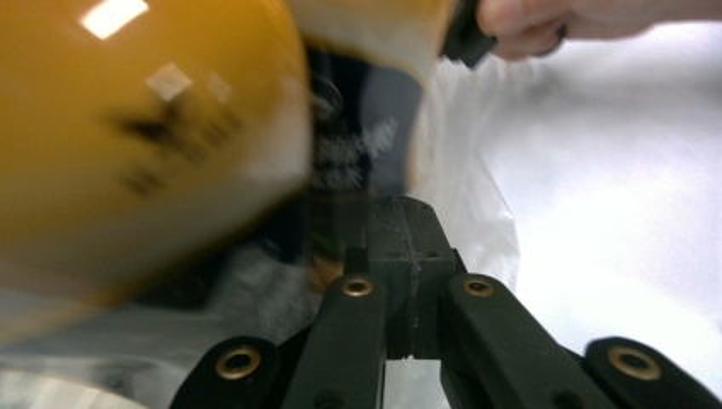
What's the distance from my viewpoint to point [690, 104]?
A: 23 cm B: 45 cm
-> A: 23 cm
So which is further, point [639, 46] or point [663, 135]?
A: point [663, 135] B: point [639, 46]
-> B: point [639, 46]
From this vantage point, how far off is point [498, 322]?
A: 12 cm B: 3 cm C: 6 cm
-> C: 6 cm
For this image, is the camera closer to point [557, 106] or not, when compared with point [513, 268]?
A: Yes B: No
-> B: No
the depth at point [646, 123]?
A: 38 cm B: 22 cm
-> B: 22 cm
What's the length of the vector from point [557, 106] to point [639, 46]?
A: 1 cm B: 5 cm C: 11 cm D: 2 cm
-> C: 11 cm
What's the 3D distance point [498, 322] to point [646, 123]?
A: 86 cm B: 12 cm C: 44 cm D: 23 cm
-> D: 23 cm
